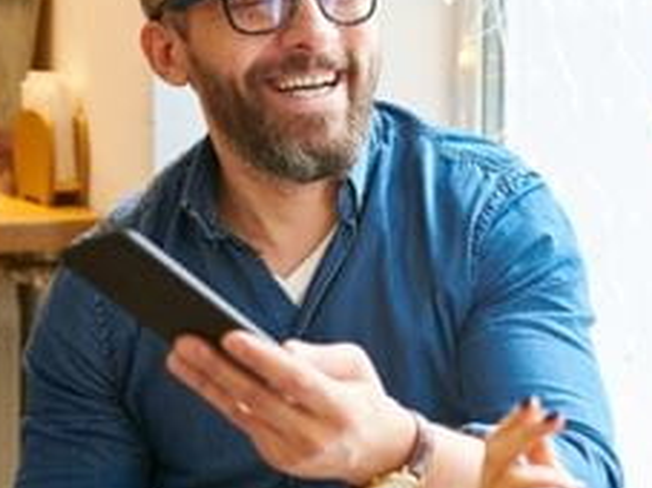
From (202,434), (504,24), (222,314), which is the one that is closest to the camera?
(222,314)

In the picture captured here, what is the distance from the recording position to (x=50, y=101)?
226 centimetres

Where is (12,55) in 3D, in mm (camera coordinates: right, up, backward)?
(-471, 284, -2510)

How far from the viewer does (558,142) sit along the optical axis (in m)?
2.01

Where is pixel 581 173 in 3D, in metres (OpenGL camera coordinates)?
(0.32, 0.09, -2.00)

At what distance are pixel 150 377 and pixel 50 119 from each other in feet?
2.78

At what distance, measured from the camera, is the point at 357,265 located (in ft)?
4.92

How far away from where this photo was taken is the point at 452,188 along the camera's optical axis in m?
1.55

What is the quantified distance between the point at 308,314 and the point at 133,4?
71cm

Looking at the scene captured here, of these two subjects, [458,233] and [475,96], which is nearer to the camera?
[458,233]

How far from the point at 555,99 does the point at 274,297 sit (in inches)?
25.5

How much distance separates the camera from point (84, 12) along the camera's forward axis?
88.8 inches

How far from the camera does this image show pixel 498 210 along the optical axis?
1530 mm

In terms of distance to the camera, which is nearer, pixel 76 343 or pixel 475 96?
pixel 76 343

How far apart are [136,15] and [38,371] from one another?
642 millimetres

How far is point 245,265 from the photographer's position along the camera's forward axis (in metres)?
1.51

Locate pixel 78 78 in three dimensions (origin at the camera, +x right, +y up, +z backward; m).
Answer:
(-0.34, 0.23, -2.28)

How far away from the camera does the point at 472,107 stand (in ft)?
6.76

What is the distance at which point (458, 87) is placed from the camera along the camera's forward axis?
2.07 meters

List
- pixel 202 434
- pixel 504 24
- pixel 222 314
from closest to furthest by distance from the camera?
pixel 222 314 → pixel 202 434 → pixel 504 24

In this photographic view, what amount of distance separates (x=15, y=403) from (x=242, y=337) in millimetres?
1339

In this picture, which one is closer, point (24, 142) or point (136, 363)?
point (136, 363)

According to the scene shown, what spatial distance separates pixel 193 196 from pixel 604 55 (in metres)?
0.65
